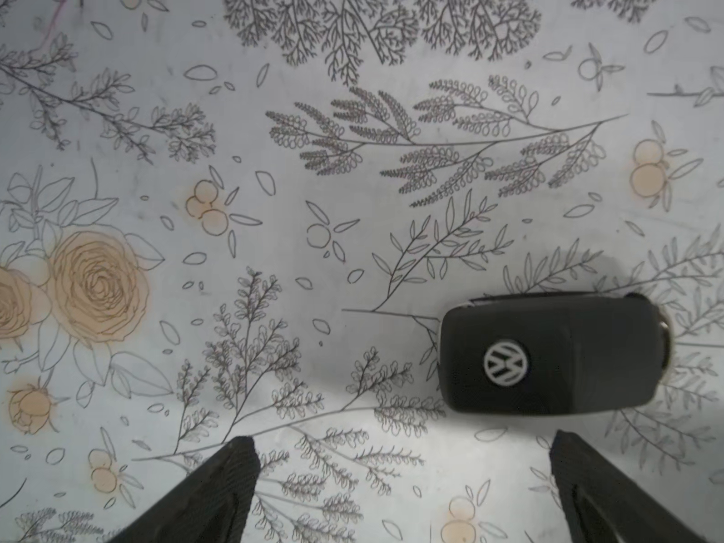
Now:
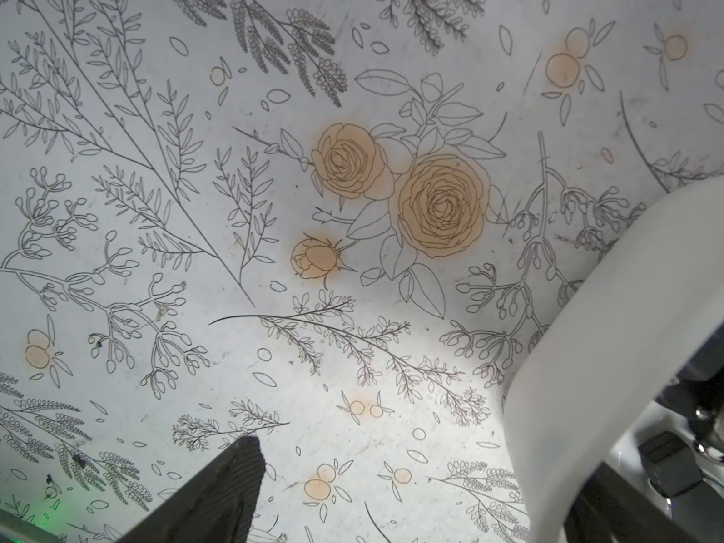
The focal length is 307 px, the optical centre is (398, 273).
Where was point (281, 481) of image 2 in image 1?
out of view
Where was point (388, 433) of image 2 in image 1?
out of view
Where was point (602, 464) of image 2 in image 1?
moved
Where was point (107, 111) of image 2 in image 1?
out of view
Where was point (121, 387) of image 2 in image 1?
out of view
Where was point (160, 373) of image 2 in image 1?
out of view
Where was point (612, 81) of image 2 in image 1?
[515, 528]
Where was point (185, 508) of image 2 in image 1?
on the gripper
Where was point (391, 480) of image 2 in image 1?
out of view
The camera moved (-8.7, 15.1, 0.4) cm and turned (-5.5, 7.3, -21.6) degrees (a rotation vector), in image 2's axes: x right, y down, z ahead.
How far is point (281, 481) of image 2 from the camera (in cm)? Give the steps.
Match in image 1: out of view, so can't triangulate
Depth by eye ~ 15.0 cm
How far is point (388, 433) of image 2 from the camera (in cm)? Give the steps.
Match in image 1: out of view, so can't triangulate
Depth by eye ~ 14.4 cm
